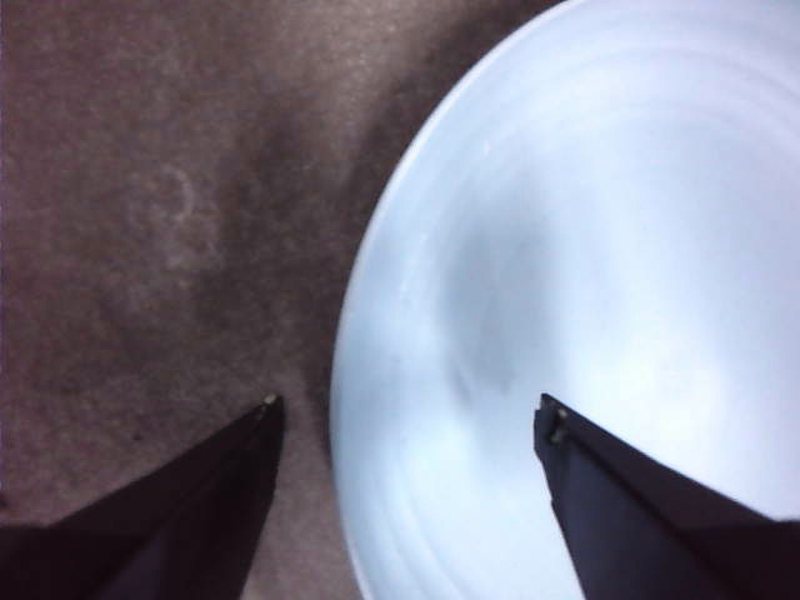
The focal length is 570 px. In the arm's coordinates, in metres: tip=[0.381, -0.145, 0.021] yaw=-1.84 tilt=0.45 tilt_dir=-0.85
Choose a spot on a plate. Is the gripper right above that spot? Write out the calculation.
Plate: at (581, 238)
Spot straight below the gripper: (404, 412)
Gap right in the image ≈ 0.047 m
Gap up in the image ≈ 0.043 m
Image right, in the arm's axes = (cos(yaw), sin(yaw)) = (cos(-1.84), sin(-1.84)) = (-0.266, -0.964)
Image up, in the arm's axes = (-sin(yaw), cos(yaw)) = (0.964, -0.266)
Move = gap right * image right + gap up * image up = 0.047 * (-0.266, -0.964) + 0.043 * (0.964, -0.266) = (0.029, -0.057) m
Goal = tip + move = (0.381, -0.145) + (0.029, -0.057) = (0.410, -0.202) m
Length of the move = sqrt(0.029^2 + (-0.057)^2) = 0.064 m
Lined up (within 0.02 m)? 0.064 >= 0.02, so no
